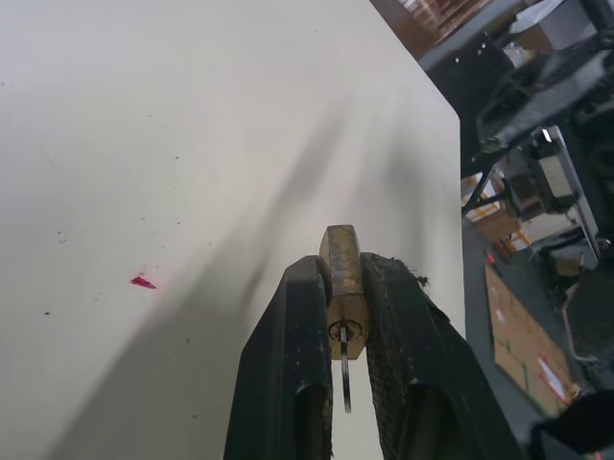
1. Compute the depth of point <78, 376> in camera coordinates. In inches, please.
3.8 in
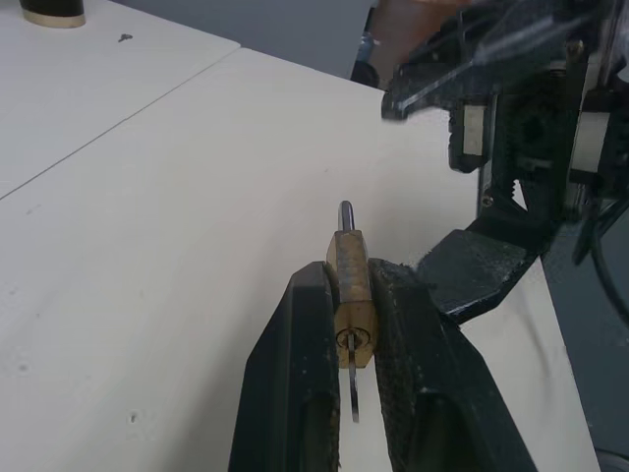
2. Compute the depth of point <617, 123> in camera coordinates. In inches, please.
4.3 in
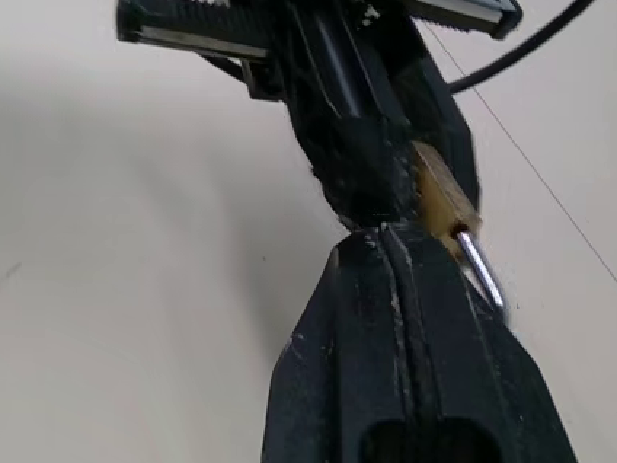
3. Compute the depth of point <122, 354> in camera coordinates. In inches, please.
9.6 in
